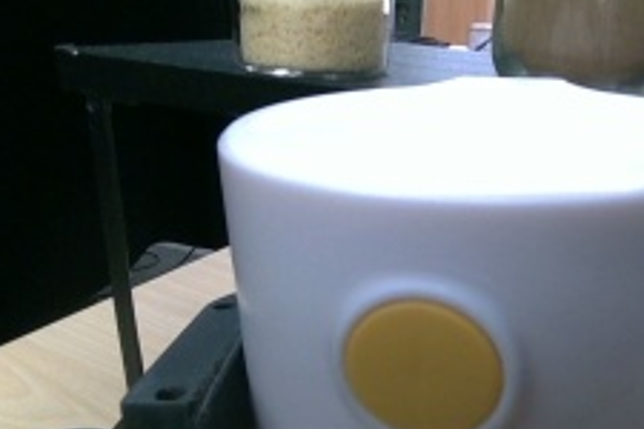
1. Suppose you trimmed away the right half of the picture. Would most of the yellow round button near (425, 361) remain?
No
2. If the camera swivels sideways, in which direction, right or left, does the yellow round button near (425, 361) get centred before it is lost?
Right
